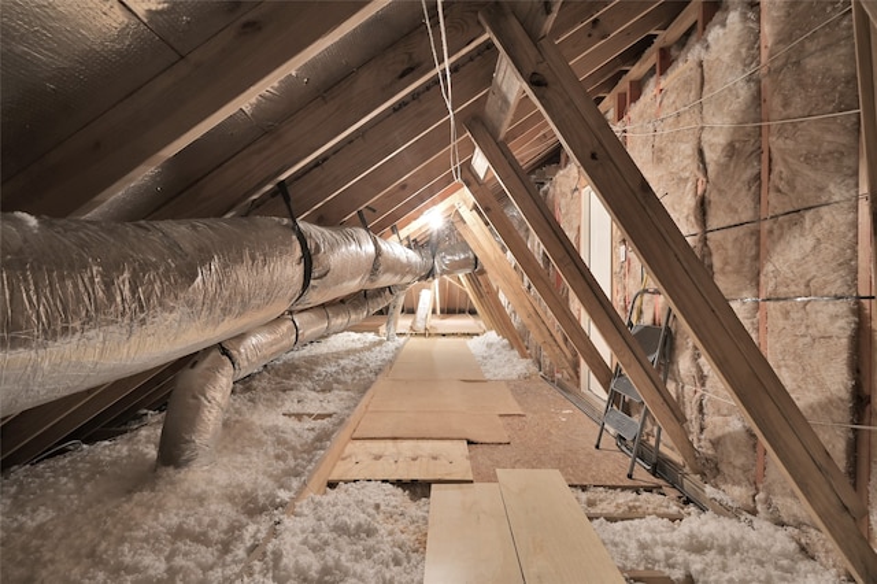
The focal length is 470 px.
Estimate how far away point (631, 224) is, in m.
1.983
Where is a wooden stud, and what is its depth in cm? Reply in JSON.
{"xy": [584, 289], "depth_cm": 325.1}
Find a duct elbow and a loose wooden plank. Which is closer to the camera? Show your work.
Duct elbow: pixel (196, 410), depth: about 287.1 cm
Loose wooden plank: pixel (432, 427), depth: about 381.0 cm
Compare the depths: 287.1 < 381.0
Closer: duct elbow
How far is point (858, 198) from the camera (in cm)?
216.0
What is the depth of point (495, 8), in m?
2.111
